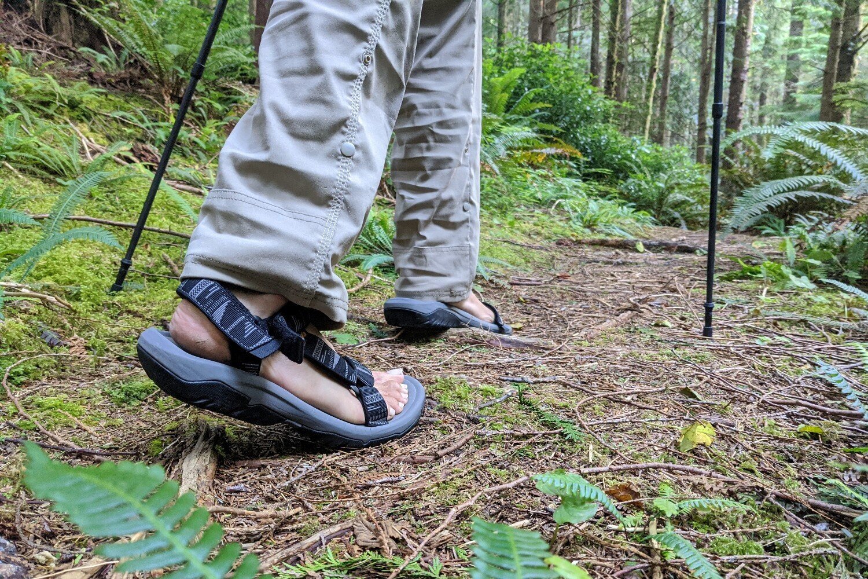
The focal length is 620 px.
I want to know how far the sandal sole at (261, 396) is from the camera. No need to be exact.
23 inches
At what distance from the camera does point (667, 475) appear? No need to be exact.
22 inches
Determine whether point (348, 383) is positioned farther from the camera than point (305, 128).
Yes
Estimate the camera's range to point (172, 356). No need to be exact.
22 inches
What is the direct line distance between point (348, 383) and the sandal sole at (261, 396)? No need to be exact.
4 inches
